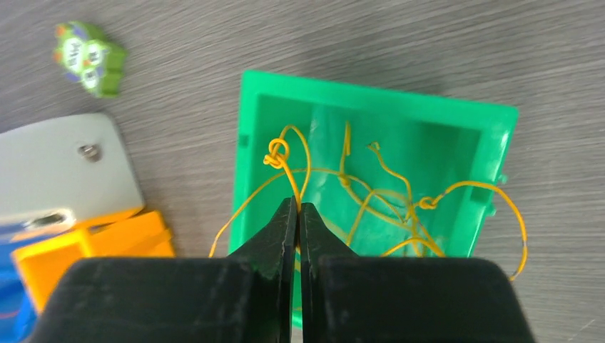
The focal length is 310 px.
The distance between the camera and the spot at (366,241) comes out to 9.0 inches.
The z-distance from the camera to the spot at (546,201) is 7.1 inches.
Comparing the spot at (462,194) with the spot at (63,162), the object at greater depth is the spot at (63,162).
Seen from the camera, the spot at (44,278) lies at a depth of 11.6 inches.
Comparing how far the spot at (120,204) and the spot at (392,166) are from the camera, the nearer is the spot at (392,166).
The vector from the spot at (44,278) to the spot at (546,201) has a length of 16.5 inches.
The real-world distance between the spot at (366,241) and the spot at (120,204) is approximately 9.1 inches.
